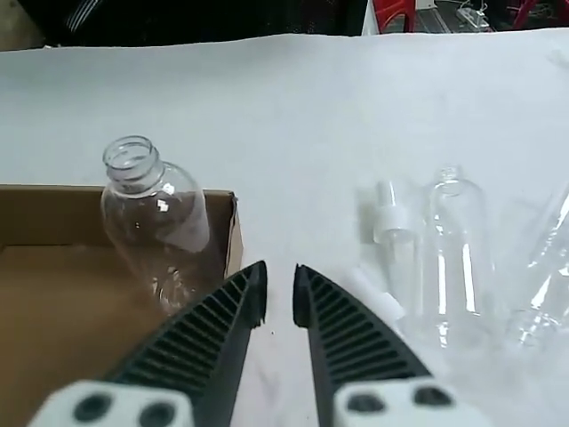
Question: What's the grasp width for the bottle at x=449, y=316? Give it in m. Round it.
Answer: 0.04

